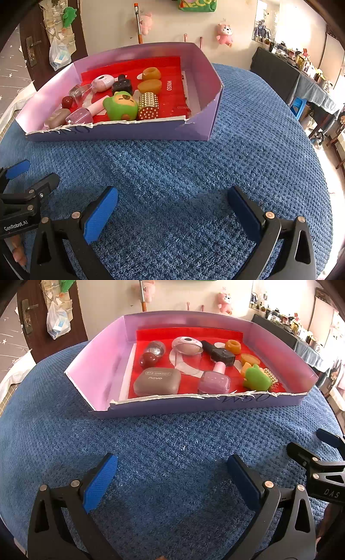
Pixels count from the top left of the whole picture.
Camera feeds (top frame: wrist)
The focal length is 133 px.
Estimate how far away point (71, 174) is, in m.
0.12
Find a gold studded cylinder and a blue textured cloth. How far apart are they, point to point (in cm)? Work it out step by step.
Gold studded cylinder: at (148, 105), depth ≈ 14.4 cm
Blue textured cloth: at (248, 150), depth ≈ 13.5 cm
Offset in the image plane ≈ 12.6 cm
Depth offset = 14.4 − 13.5 = 0.9 cm
Distance = √(offset in the image plane² + depth offset²) = √(12.6² + 0.9²) = 12.6 cm
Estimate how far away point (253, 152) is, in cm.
13.4
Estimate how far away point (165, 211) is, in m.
0.10
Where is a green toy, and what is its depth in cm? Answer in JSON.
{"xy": [120, 107], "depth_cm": 13.4}
